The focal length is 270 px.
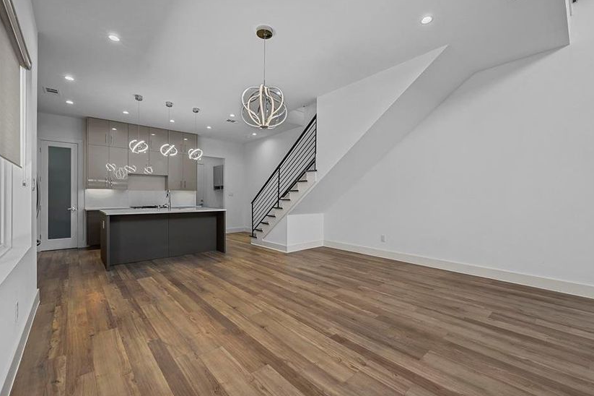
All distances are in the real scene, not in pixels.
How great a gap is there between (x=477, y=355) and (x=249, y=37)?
3.88 metres

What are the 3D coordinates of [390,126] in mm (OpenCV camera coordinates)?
(1572, -1194, 4499)

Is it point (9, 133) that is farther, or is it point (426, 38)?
point (426, 38)

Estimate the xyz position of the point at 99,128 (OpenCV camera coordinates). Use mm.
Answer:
(-4698, -1650, 6599)

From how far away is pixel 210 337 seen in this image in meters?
2.37

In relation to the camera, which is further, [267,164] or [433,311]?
[267,164]

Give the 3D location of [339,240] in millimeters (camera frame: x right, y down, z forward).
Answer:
(985, 964, 6164)

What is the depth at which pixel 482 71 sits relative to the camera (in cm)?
402

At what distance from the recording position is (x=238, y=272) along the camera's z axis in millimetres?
4310

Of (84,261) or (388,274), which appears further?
(84,261)

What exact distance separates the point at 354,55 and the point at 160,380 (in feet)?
13.2

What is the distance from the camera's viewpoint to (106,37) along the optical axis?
3.33 meters

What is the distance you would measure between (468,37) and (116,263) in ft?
20.4

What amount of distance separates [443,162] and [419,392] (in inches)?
146

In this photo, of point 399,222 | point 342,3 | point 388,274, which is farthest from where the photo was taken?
point 399,222

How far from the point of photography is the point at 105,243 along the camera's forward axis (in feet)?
15.2

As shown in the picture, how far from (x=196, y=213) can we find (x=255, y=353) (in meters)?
4.06

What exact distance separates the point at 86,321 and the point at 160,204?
552 cm

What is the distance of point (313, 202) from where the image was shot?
19.0ft

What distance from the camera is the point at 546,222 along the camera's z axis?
3466mm

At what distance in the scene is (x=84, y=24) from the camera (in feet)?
10.0

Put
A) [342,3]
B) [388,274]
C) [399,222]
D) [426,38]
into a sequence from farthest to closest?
[399,222] > [388,274] > [426,38] > [342,3]

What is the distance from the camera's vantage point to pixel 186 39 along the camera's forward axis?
3.33 m
